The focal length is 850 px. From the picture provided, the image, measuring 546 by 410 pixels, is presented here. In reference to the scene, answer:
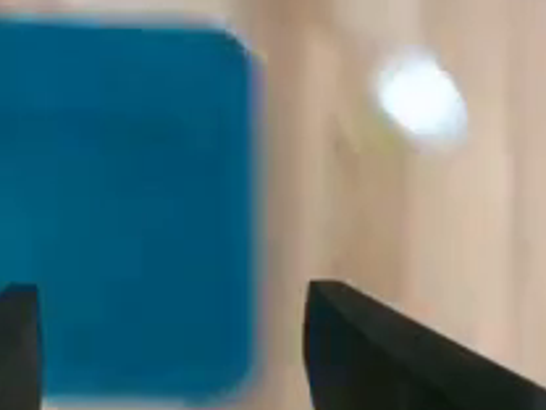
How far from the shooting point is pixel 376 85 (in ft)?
1.237

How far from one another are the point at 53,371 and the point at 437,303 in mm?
157

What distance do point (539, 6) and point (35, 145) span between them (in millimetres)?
231

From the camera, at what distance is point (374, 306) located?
0.332 feet

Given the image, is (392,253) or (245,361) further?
(392,253)

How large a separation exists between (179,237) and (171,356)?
47 millimetres

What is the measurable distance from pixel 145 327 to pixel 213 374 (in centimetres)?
6.5

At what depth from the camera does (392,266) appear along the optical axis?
0.364 metres

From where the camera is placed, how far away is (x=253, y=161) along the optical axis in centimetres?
30.3

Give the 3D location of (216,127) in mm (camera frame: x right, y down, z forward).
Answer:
(-22, -29, 317)

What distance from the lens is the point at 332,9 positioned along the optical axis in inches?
14.93

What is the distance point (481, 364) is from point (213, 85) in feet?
0.771

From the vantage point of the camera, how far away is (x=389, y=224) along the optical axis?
367 mm

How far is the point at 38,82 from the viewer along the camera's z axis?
316 millimetres

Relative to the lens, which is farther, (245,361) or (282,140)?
(282,140)

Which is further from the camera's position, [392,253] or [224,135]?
[392,253]

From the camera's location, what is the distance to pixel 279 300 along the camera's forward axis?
35.1 centimetres

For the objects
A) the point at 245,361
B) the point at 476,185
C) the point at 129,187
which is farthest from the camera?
the point at 476,185

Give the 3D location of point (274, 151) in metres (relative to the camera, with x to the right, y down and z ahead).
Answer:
(-0.001, -0.023, 0.362)

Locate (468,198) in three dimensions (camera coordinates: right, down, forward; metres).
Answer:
(0.079, -0.003, 0.377)

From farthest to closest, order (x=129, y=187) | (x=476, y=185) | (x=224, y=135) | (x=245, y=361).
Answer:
(x=476, y=185), (x=129, y=187), (x=224, y=135), (x=245, y=361)

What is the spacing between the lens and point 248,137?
0.303 metres

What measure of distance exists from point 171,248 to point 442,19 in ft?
0.517
